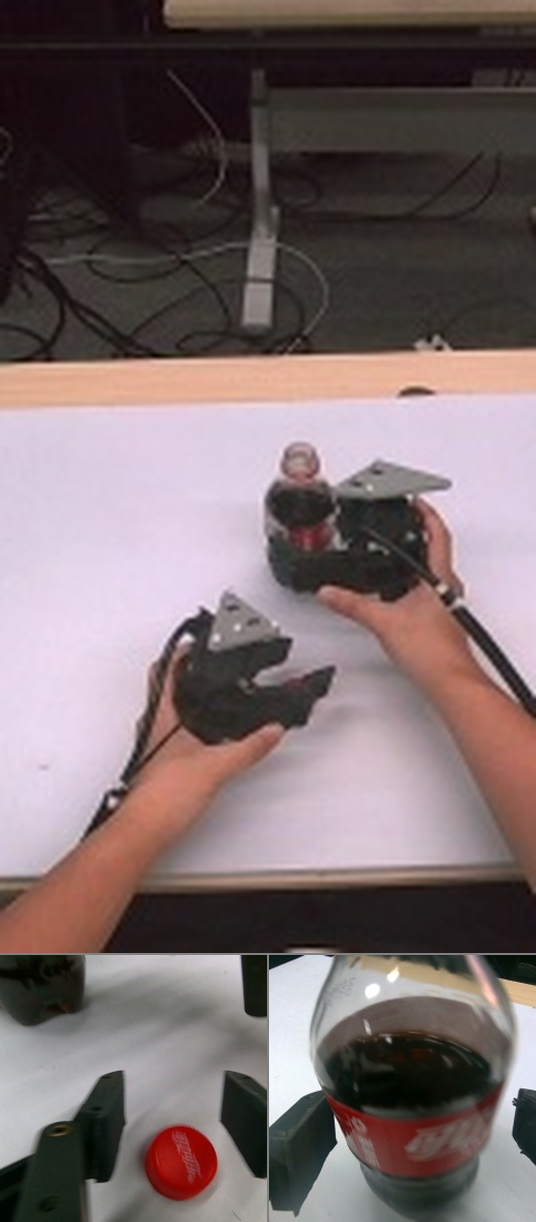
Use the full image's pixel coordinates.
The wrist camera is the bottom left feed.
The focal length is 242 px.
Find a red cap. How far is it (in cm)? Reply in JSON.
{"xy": [180, 1161], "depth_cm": 10.6}
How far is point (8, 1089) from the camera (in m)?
0.118
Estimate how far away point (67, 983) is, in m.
0.132
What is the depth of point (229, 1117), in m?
0.097
